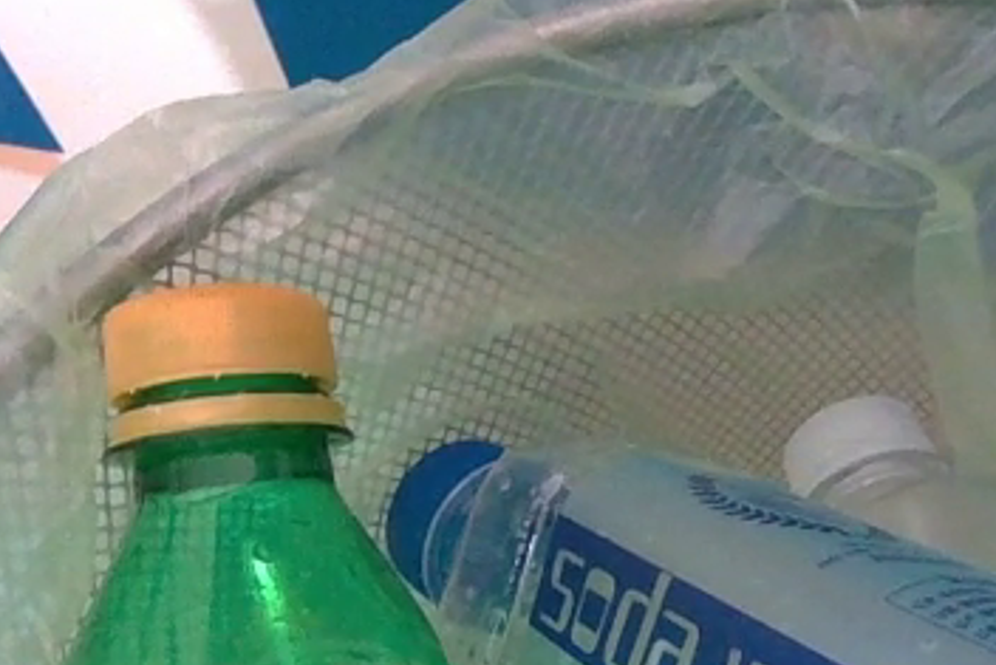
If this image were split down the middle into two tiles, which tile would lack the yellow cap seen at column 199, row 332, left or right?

Right

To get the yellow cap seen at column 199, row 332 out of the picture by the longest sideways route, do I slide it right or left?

Right

